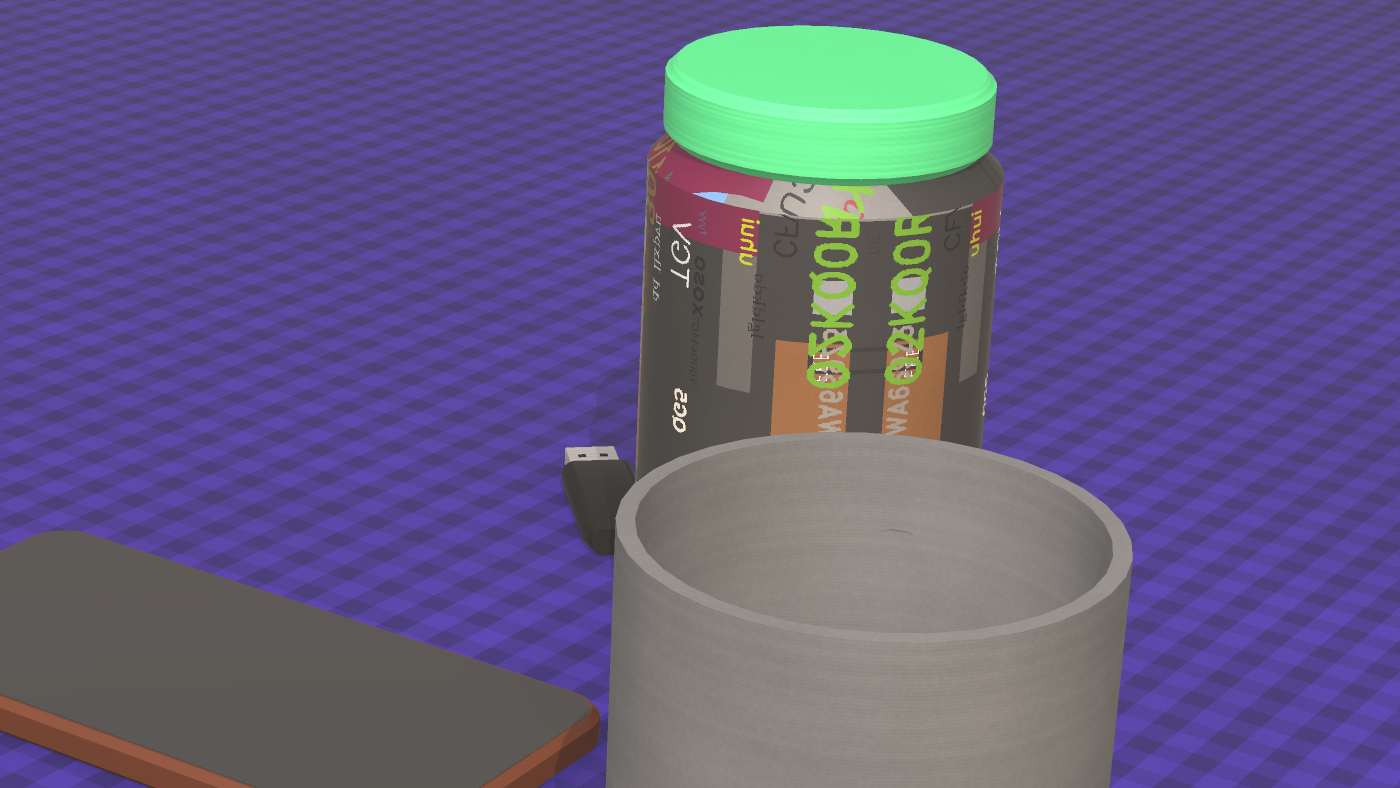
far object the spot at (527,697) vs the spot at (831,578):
the spot at (527,697)
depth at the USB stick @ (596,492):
0.730 m
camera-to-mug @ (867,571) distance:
0.529 m
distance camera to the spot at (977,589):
0.524 m
